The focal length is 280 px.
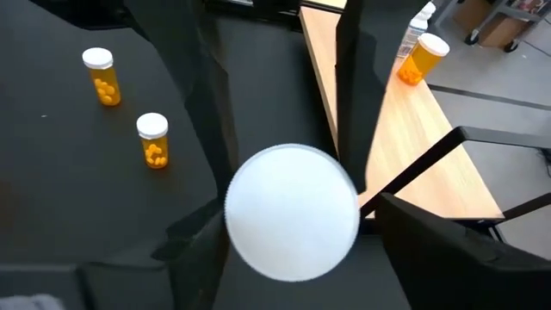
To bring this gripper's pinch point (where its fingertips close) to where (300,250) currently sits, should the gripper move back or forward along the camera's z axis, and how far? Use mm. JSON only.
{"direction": "back", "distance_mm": 18}

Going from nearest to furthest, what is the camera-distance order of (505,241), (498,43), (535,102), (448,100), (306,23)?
(505,241)
(306,23)
(448,100)
(535,102)
(498,43)

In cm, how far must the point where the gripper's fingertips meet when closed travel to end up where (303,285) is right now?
19.4

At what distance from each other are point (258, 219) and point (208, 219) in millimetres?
19

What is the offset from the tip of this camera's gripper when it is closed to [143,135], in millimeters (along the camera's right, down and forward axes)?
(-131, -37, 142)

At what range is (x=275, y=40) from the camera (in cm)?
48.7

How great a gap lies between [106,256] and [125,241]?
0.018 m

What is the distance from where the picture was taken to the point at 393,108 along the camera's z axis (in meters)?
0.395

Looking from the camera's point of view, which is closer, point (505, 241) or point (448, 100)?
point (505, 241)

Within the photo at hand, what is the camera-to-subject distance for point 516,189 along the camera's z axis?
1819 millimetres

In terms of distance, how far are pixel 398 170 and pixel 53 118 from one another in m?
0.388

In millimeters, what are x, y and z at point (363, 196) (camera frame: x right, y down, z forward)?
(92, 43, 293)

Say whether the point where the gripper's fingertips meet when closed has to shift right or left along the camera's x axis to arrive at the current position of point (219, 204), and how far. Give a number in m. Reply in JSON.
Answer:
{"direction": "left", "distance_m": 0.030}

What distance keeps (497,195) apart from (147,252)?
7.211 ft

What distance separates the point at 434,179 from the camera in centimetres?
33.5

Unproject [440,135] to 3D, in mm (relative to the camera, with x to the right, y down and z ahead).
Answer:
(228, -28, 385)

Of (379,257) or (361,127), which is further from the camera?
(379,257)

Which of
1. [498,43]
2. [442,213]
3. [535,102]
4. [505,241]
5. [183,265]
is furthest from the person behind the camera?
[498,43]

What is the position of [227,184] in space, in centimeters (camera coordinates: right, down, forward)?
(-1.7, 1.0, 10.0)

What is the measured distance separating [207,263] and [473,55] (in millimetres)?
3500

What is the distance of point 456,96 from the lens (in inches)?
87.64

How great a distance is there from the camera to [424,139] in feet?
1.222

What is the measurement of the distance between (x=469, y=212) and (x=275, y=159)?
32.2 centimetres

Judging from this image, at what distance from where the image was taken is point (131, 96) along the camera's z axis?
1.108ft

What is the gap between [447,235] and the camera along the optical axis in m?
0.069

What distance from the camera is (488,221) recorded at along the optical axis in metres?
0.329

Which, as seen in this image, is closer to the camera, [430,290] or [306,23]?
[430,290]
